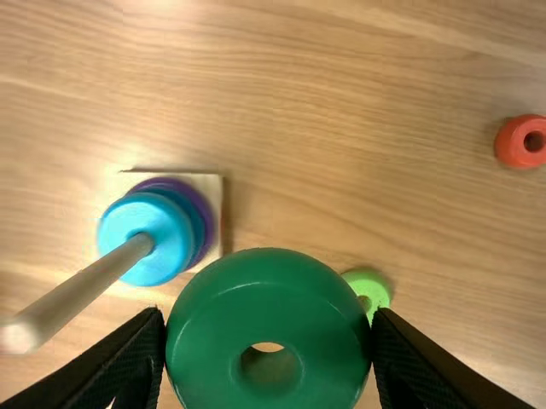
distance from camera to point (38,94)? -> 27.1 centimetres
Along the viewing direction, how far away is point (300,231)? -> 29.3 centimetres
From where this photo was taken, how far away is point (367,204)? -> 28.8 centimetres
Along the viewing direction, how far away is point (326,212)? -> 28.9 centimetres
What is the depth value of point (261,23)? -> 26.0 centimetres
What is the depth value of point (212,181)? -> 26.7 centimetres
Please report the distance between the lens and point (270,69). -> 26.7 centimetres
